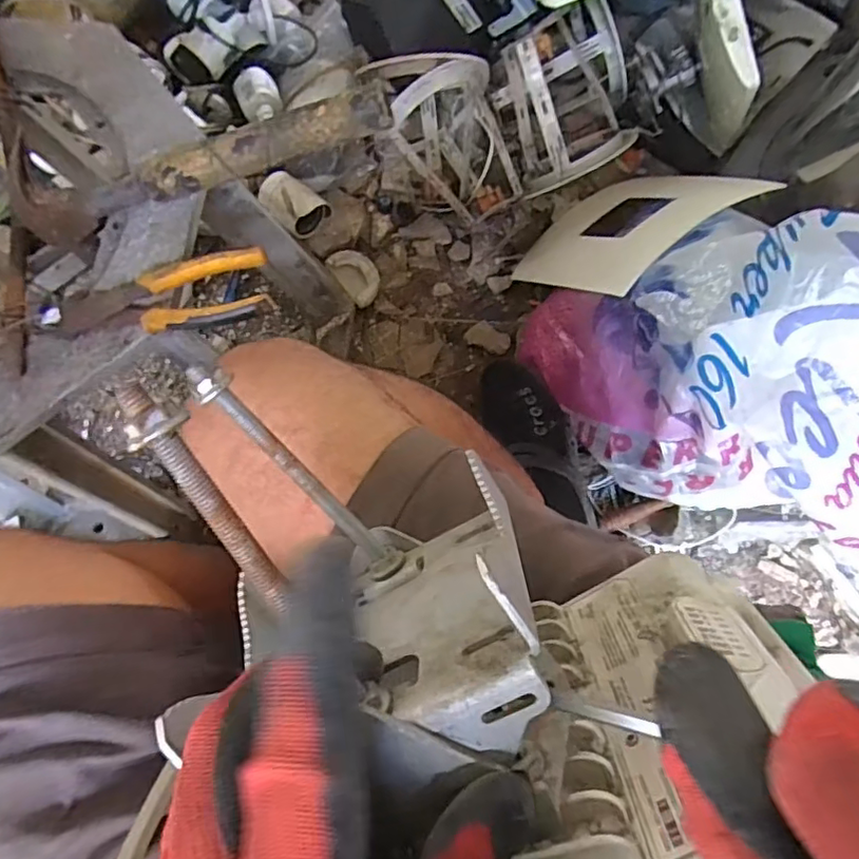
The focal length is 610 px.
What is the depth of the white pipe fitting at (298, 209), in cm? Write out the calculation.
Edges: (264, 179), (319, 226)
Real size ≈ 9.8 cm
Size in pixels = √((319 − 264)² + (226 − 179)²) = 72 px
Depth = focal length × real size / size in pixels = 610 × 9.8 / 72 = 83.0 cm
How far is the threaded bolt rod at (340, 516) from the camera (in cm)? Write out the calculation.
Edges: (191, 367), (395, 573)
Real size ≈ 11.6 cm
Size in pixels = √((395 − 191)² + (573 − 367)²) = 290 px
Depth = focal length × real size / size in pixels = 610 × 11.6 / 290 = 24.4 cm
